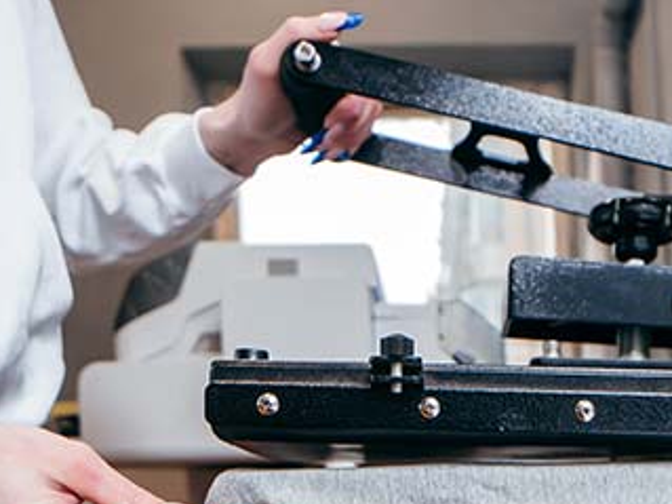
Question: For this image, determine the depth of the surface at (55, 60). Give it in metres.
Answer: 1.977 m

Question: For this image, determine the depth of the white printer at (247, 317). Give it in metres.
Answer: 2.674 m

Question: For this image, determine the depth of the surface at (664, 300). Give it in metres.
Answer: 1.534 m

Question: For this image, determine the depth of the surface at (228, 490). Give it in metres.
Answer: 1.305 m

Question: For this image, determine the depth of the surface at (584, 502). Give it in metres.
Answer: 1.326 m

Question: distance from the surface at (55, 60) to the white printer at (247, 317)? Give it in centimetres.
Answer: 82.2 cm

